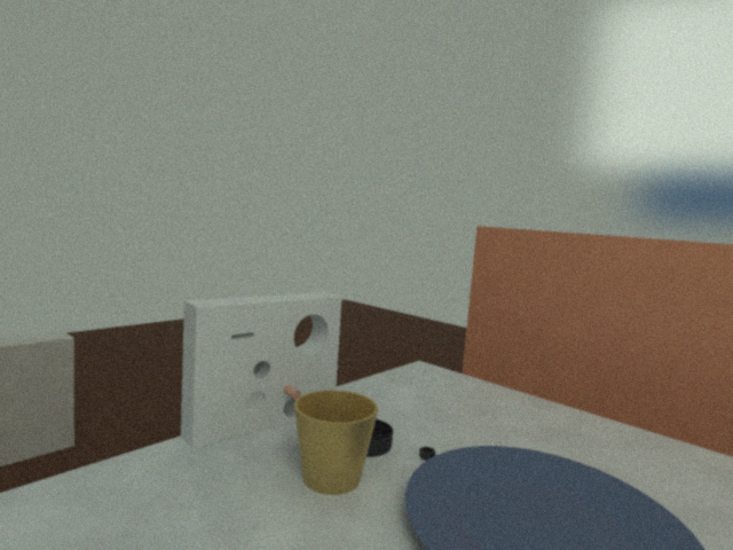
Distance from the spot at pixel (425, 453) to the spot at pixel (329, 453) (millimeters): 134 millimetres
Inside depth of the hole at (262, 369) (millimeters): 20 millimetres
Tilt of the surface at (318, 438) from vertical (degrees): 9°
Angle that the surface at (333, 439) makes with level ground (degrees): 81°
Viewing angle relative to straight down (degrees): 83°
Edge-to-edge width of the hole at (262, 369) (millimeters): 21 millimetres
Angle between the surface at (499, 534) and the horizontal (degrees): 0°
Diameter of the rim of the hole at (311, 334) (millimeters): 51 millimetres
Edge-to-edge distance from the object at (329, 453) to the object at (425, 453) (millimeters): 75 millimetres
